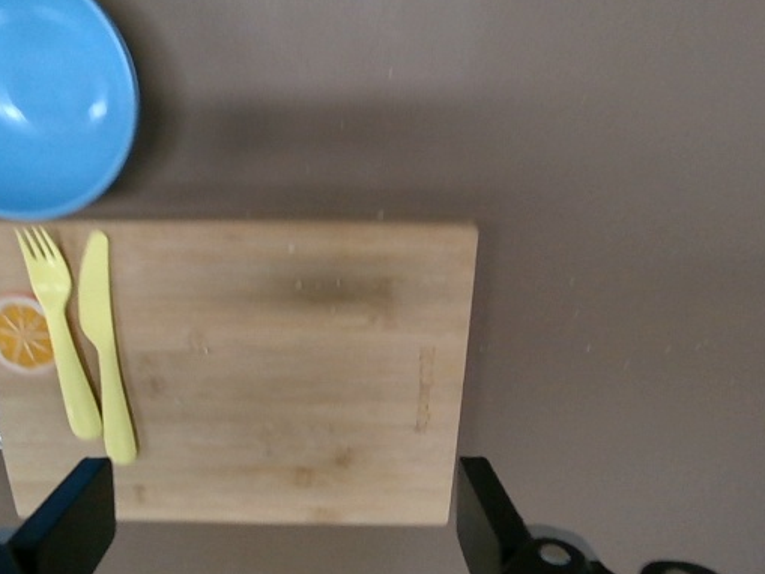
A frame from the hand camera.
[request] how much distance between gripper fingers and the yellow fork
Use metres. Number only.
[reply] 0.270
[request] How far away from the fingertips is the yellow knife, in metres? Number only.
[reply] 0.261
